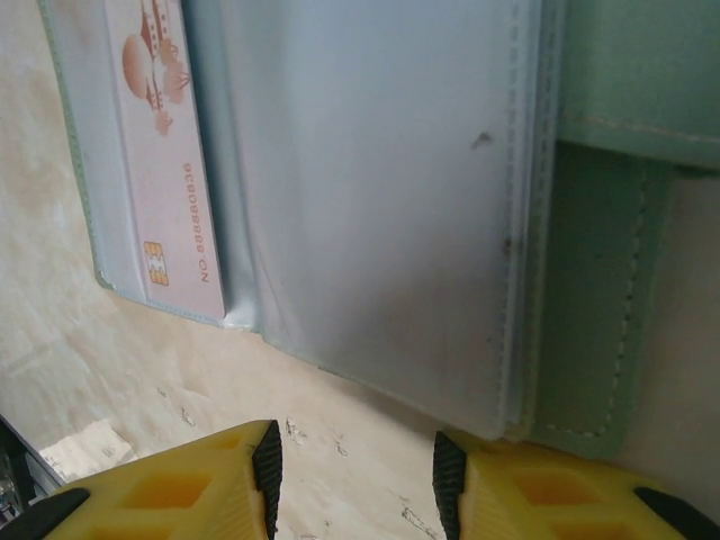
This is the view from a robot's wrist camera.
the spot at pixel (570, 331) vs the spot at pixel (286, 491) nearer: The spot at pixel (570, 331).
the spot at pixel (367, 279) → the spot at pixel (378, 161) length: 2 cm.
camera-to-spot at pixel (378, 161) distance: 7 cm.
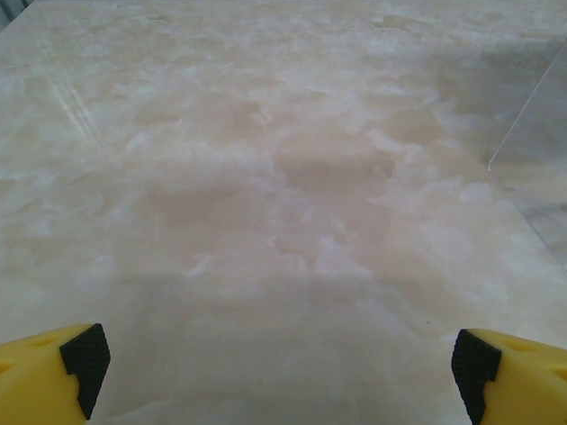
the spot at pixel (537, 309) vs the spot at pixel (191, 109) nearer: The spot at pixel (537, 309).
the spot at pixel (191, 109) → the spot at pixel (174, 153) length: 5 cm.
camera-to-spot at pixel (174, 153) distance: 22 cm.
